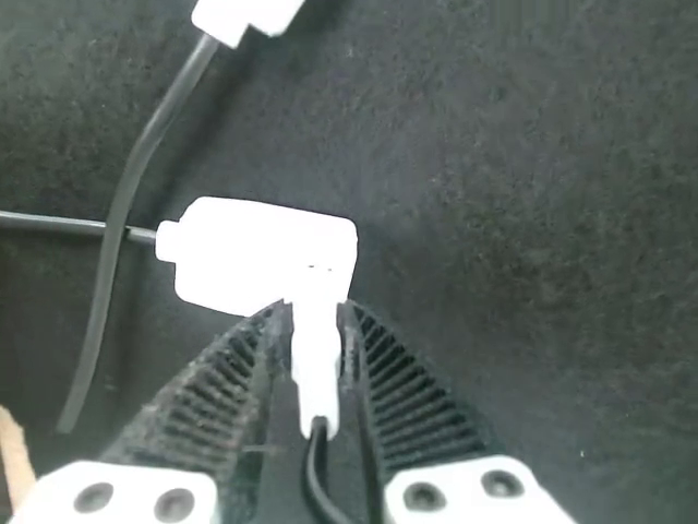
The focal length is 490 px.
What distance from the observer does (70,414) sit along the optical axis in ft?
0.591

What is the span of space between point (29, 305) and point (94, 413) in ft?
0.151

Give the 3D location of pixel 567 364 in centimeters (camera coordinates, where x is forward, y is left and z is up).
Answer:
(16.0, -7.2, -3.5)

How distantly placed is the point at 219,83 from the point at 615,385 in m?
0.154

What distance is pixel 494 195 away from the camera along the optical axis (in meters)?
0.140

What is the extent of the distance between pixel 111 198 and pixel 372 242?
7.8 centimetres

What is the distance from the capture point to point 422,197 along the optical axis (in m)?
0.142

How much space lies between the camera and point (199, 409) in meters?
0.091

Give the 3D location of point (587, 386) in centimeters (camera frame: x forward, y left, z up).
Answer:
(16.3, -8.0, -4.3)

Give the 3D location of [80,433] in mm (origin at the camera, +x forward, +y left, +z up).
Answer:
(183, 97, -66)

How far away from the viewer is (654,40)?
4.86 inches

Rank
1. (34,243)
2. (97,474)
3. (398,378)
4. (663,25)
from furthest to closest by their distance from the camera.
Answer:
(34,243), (663,25), (398,378), (97,474)

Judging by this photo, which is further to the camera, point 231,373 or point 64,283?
point 64,283

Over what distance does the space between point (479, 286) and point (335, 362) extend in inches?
2.18

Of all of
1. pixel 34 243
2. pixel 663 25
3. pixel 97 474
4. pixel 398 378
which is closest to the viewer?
pixel 97 474

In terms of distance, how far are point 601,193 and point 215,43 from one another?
0.367 ft

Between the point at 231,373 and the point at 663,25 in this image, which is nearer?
the point at 231,373

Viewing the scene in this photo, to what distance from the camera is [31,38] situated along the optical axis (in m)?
0.130

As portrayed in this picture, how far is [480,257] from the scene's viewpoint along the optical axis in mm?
148

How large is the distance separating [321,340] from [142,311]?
0.235 feet

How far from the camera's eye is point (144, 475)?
7.6 centimetres

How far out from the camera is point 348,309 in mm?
126

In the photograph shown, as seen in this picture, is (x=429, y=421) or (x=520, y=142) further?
(x=520, y=142)
